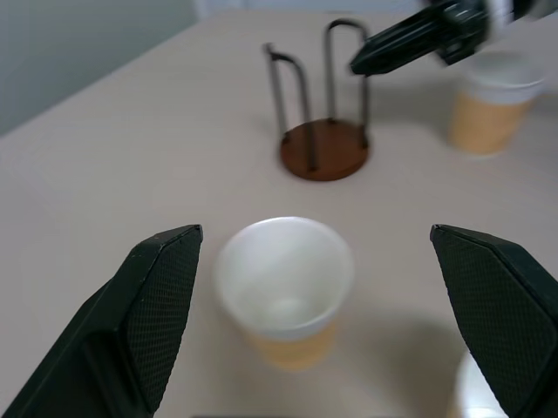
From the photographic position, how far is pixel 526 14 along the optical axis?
272 mm

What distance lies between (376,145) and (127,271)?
35.3 centimetres

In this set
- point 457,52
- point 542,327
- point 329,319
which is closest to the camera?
point 542,327

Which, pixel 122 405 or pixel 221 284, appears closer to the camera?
pixel 122 405

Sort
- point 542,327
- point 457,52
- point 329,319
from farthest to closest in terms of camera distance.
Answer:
point 457,52
point 329,319
point 542,327

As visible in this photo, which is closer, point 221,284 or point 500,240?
point 500,240

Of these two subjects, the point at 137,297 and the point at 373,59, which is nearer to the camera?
the point at 137,297

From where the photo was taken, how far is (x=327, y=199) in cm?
34.0

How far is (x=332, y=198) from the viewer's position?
0.34m

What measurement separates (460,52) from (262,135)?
22.5 cm

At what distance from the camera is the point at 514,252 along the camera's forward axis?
74 mm

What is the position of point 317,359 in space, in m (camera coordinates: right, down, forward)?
(0.026, 0.102, 0.234)

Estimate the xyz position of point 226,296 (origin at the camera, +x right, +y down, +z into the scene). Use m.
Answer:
(-0.029, 0.048, 0.191)

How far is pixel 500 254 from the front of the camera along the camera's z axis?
7.3 cm

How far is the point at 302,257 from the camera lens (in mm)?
227

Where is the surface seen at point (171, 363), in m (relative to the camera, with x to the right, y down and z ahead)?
(-0.024, 0.035, 0.077)

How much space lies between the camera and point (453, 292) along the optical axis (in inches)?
3.60

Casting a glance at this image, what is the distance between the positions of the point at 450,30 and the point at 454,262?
0.26 meters

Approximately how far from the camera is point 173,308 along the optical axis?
0.08 m

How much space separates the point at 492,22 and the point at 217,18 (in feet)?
2.23

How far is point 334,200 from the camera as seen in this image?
0.34 meters
